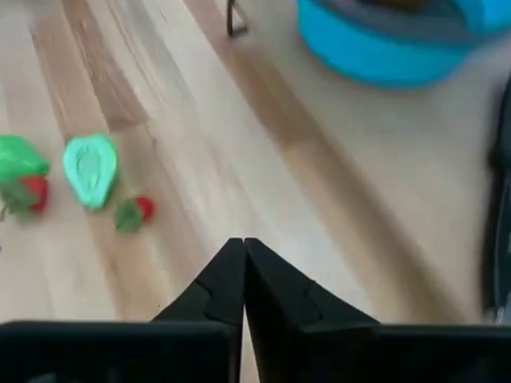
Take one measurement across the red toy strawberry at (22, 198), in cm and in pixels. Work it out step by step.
Physical size ≈ 2.6 cm
Endpoints: (19, 179), (25, 211)
Size in pixels = sqrt((25 - 19)^2 + (211 - 179)^2) = 33 px
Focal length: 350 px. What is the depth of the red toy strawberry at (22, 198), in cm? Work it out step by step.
Distance from the camera = focal length * physical size / size in pixels = 350 * 2.6 / 33 = 27.6 cm
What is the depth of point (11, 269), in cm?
27.6
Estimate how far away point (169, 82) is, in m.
0.353
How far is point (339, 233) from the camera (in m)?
0.279
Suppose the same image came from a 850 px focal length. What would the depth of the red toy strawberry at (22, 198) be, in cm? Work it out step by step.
Distance from the camera = focal length * physical size / size in pixels = 850 * 2.6 / 33 = 67.0 cm
